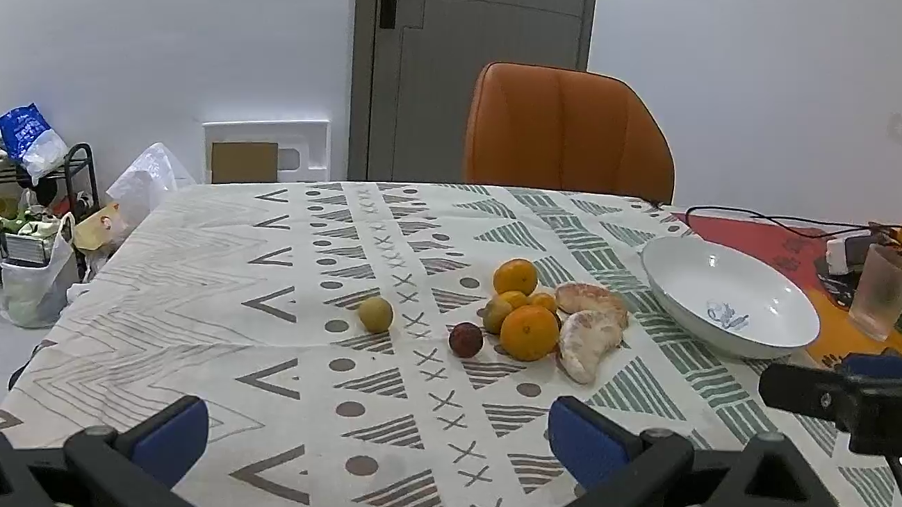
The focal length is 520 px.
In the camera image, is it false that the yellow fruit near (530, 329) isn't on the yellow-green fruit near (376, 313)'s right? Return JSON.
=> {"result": "yes"}
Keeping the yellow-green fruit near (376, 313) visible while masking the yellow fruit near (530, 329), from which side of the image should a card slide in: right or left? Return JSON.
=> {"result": "right"}
